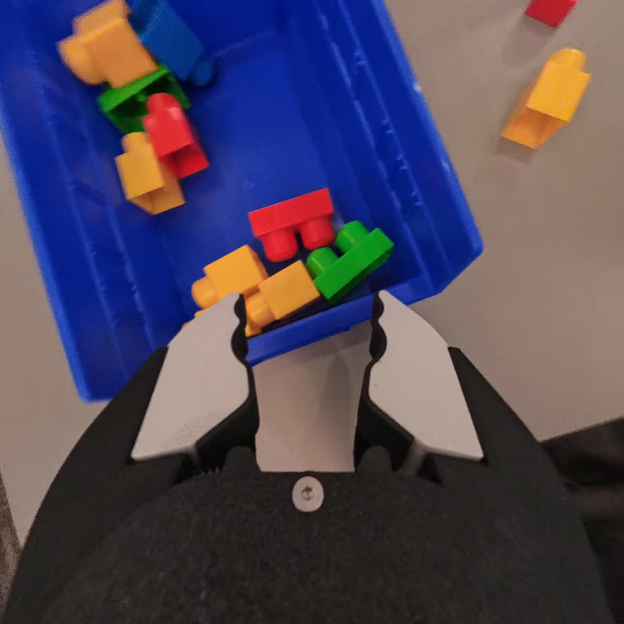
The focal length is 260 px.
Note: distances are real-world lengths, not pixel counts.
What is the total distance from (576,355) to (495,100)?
0.733ft

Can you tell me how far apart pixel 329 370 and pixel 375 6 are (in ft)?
0.744

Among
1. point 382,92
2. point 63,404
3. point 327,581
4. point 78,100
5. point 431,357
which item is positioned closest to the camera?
point 327,581

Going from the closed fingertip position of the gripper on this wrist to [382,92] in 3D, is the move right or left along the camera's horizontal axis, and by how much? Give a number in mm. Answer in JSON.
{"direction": "right", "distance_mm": 41}

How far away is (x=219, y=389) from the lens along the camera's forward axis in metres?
0.074

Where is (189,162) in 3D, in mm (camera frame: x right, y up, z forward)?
(-110, 134, 235)

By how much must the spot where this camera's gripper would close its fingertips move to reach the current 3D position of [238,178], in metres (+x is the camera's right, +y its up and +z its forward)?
(-0.066, 0.112, 0.096)

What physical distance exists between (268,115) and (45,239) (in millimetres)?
200

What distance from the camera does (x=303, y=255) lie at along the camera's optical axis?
231 millimetres

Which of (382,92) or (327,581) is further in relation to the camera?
(382,92)

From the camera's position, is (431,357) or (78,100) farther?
(78,100)

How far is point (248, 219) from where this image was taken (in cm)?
23.6

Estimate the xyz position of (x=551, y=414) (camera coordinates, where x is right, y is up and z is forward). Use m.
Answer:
(0.194, -0.083, 0.212)

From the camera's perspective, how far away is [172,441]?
62mm

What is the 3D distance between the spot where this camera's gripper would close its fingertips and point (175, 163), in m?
0.195

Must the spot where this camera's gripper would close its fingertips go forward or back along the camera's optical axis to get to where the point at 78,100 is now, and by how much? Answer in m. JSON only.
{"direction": "forward", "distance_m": 0.059}

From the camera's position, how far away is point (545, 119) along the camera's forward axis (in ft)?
0.667

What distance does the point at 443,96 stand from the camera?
0.229 metres

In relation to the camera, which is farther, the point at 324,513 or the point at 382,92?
the point at 382,92

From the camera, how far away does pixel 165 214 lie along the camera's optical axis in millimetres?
242

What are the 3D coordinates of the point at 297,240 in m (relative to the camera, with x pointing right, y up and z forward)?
(-0.013, 0.063, 0.232)

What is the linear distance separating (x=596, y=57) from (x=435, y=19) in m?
0.137

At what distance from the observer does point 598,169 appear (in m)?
0.215

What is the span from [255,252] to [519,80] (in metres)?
0.270

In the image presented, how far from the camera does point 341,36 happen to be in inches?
6.74

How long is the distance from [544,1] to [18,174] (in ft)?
1.303

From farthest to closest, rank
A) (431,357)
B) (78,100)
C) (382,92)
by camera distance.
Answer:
(78,100) > (382,92) > (431,357)
